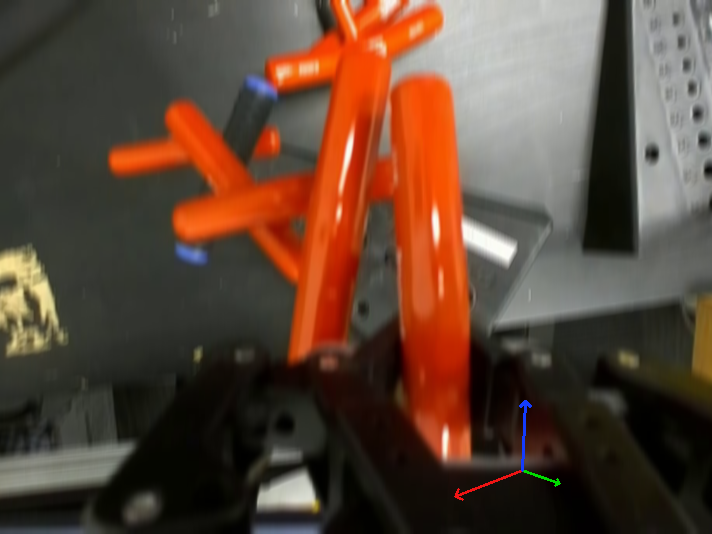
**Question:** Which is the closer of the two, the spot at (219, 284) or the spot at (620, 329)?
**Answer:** The spot at (219, 284) is in front.

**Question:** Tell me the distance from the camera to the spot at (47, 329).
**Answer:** The depth is 41.5 cm.

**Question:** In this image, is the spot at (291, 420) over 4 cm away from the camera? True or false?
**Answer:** true

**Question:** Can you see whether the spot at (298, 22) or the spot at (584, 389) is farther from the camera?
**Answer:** The spot at (298, 22) is further away.

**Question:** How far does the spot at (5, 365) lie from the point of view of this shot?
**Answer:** Depth: 41.5 cm.

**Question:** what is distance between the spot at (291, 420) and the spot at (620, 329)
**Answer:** Roughly 140.2 cm.

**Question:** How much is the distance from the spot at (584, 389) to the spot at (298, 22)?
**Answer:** It comes to 36.0 cm.

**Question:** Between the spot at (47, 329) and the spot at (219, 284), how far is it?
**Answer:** My estimate is 13.4 cm.

